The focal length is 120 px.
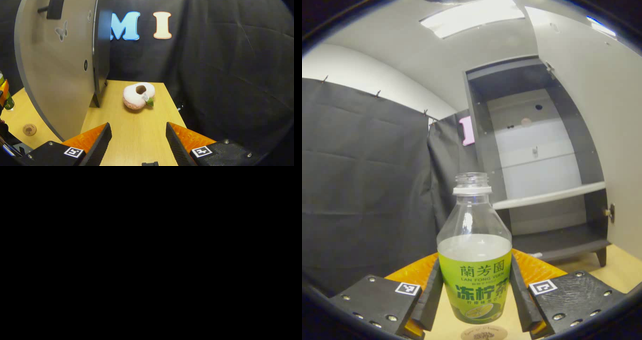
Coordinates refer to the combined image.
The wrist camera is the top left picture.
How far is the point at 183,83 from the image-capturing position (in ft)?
2.961

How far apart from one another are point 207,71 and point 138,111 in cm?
53.7

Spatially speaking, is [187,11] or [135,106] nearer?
[135,106]

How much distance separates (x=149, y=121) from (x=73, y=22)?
0.500 metres

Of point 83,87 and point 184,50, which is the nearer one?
point 83,87

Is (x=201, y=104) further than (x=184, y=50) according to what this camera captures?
No

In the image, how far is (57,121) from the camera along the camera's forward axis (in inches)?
6.07

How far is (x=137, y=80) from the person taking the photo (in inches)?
37.29

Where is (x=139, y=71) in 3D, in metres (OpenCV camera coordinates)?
(-0.061, -0.104, 0.927)

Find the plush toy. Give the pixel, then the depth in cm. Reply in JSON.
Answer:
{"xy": [139, 96], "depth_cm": 51.8}

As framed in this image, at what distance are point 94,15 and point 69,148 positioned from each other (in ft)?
1.487

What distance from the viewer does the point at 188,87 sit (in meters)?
0.845

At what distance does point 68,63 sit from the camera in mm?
208

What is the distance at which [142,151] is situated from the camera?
337mm

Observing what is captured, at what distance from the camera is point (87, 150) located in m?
0.076

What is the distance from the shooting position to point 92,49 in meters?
0.381

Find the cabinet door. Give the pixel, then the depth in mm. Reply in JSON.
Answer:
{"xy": [60, 50], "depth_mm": 161}

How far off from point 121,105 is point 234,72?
0.665m

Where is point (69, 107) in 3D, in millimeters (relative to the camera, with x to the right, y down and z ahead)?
(-183, 71, 217)
